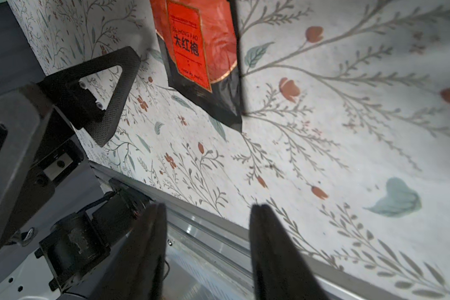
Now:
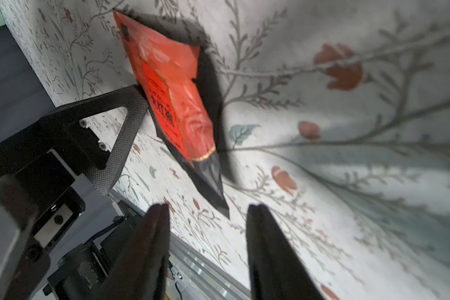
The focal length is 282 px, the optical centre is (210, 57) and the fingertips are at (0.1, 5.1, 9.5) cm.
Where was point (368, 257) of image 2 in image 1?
[352, 138]
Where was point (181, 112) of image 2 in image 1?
[210, 36]
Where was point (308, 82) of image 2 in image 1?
out of view
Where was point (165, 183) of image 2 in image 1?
[170, 136]
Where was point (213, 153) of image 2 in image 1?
[233, 71]
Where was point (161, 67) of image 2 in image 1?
out of view
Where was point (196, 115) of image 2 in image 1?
[223, 36]
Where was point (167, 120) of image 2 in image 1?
[191, 52]
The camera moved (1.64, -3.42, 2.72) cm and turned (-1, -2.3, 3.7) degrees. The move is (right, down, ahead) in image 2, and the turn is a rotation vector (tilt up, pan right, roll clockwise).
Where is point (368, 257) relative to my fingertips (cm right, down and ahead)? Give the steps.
In image 1: (352, 138)
Lens distortion: small
With the camera's turn undone = (352, 138) rotated by (1, 2.3, -3.7) degrees = (371, 125)
Shift in y = 125 - 257 = -132 px
Pixels from centre = 125 - 57 = 68 px
Depth = (focal length · move down - pixels from centre · move ahead) / shift = (282 · (-3.42) - 68 · 2.72) / (-132) = (-964.44 - 184.96) / (-132) = -1149.4 / (-132) = 8.7 cm
Right of the camera ≈ 4.9 cm
Down from the camera ≈ 5.8 cm
Offset = (right, down, depth) - fingertips = (4.9, 5.8, 8.7) - (0.1, 5.1, 9.5) = (4.8, 0.7, -0.8) cm
If I closed now, would that point be between the fingertips? maybe
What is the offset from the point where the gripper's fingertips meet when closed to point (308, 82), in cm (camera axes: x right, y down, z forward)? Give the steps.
In image 1: out of view, so can't triangulate
Depth ≈ 7.7 cm
Right of the camera = (x - centre x) · depth / focal length = (308 - 210) · 7.7 / 282 = 2.7 cm
Down from the camera = (y - centre y) · depth / focal length = (82 - 57) · 7.7 / 282 = 0.7 cm
Offset = (right, down, depth) - fingertips = (2.7, 0.7, 7.7) - (0.1, 5.1, 9.5) = (2.6, -4.4, -1.8) cm
If I closed now, would that point be between the fingertips? no
